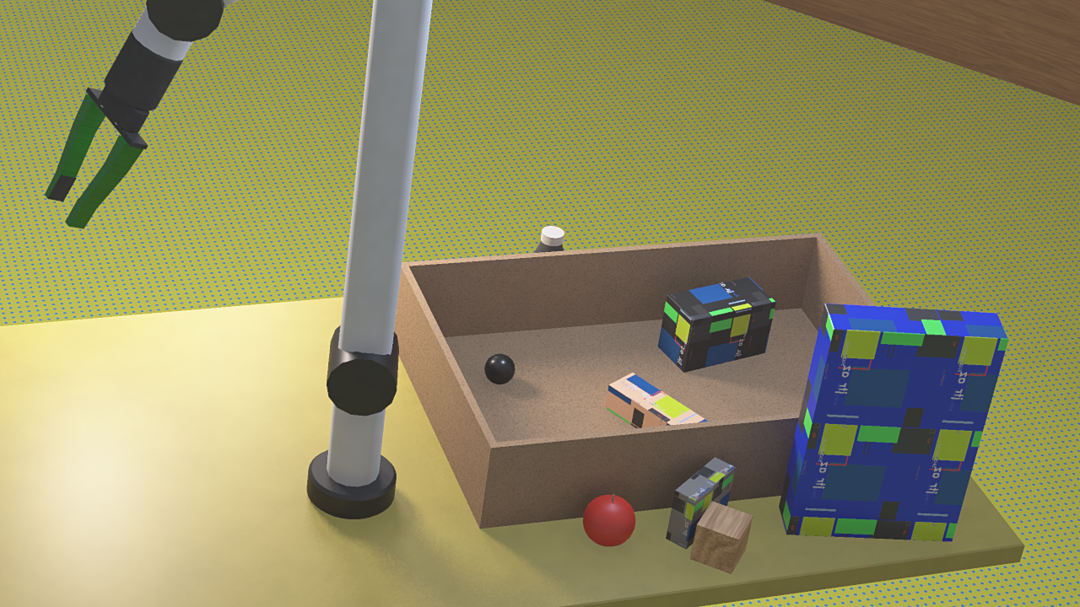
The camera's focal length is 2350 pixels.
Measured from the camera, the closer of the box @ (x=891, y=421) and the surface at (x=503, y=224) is the box @ (x=891, y=421).
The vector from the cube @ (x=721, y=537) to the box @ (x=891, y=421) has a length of 0.24m.
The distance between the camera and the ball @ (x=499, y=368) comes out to 3.00m.
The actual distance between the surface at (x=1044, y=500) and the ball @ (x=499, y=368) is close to 1.88m.
